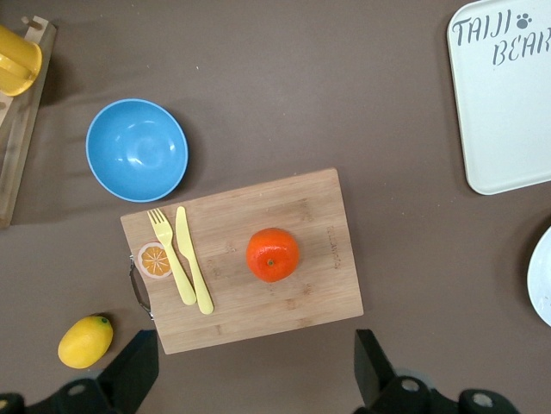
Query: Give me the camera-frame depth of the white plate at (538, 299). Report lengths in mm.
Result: 511 mm
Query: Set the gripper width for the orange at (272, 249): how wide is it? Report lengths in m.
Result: 0.072 m
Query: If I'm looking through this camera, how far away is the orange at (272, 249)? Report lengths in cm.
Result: 44.7 cm
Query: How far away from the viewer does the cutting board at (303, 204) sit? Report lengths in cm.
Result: 49.2 cm
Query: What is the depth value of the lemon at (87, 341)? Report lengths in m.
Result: 0.499 m
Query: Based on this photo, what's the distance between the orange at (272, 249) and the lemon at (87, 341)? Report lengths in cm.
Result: 32.0 cm
